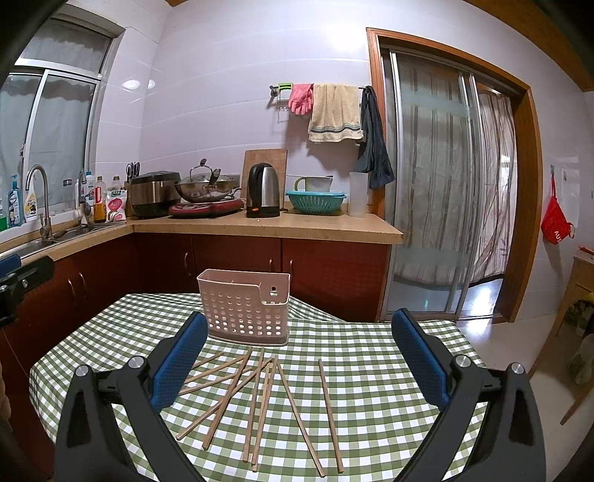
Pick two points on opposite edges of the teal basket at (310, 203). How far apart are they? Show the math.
Actual span: about 23.2 cm
Edges: (291, 202), (341, 204)
Span in the image = sqrt((341 - 291)^2 + (204 - 202)^2) = 50 px
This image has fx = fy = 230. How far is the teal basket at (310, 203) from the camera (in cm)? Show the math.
Depth = focal length * actual span / span in the image = 230 * 23.2 / 50 = 106.7 cm
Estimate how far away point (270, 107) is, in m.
1.159
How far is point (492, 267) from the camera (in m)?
1.457
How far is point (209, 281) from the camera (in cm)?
41.4
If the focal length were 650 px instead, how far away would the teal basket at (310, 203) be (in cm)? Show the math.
Depth = focal length * actual span / span in the image = 650 * 23.2 / 50 = 301.6 cm
